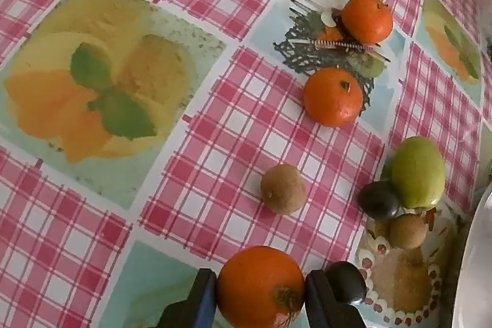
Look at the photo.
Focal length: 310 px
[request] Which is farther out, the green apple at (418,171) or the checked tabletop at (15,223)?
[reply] green apple
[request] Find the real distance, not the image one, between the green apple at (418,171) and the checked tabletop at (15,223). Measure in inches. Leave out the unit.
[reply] 9.2
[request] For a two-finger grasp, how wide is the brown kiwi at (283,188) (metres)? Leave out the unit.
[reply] 0.024
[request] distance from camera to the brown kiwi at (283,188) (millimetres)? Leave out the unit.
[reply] 156
